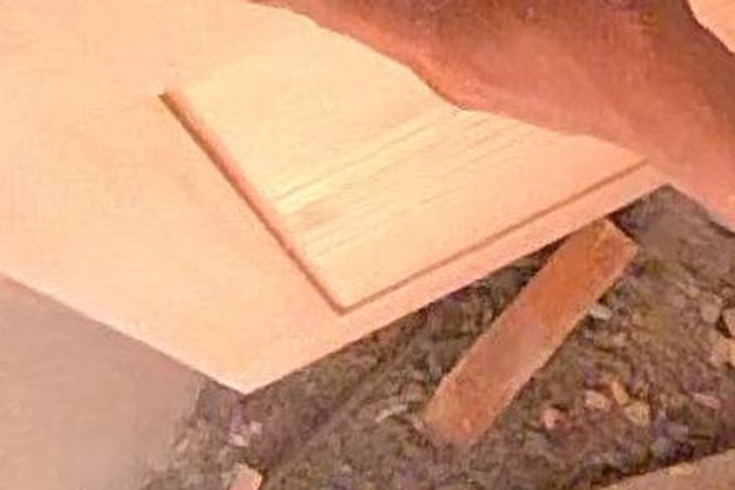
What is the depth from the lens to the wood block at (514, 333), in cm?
125.8
